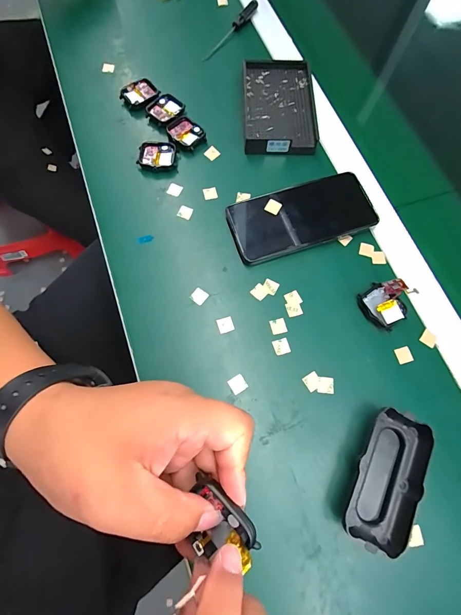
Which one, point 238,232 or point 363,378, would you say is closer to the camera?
point 363,378

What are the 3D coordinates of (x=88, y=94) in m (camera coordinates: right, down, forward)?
(-0.188, -0.283, 0.424)

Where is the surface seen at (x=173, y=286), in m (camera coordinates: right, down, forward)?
(-0.061, -0.022, 0.346)

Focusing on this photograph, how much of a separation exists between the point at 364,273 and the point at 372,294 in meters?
0.028

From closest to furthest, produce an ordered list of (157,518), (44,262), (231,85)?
(157,518) < (231,85) < (44,262)

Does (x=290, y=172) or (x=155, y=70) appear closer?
(x=290, y=172)

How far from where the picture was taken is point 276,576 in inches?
10.45

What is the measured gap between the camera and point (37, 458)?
0.157 m

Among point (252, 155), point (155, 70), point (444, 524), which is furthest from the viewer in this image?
point (155, 70)

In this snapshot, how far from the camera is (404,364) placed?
0.326 meters

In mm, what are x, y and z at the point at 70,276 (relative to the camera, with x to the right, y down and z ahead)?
(-243, -46, 485)

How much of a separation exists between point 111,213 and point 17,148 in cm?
50.9

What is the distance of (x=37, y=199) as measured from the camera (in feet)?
2.382

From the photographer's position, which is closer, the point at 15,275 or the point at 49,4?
the point at 49,4

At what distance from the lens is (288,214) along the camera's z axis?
0.368m

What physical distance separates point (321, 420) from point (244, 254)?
18.7 cm

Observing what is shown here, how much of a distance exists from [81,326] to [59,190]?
1.371ft

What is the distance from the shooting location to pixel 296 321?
13.28 inches

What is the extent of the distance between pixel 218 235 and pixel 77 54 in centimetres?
35.0

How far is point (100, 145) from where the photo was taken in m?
0.404

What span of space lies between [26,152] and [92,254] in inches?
16.21

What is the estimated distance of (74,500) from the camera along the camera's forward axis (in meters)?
0.150

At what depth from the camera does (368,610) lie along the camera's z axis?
0.263 metres
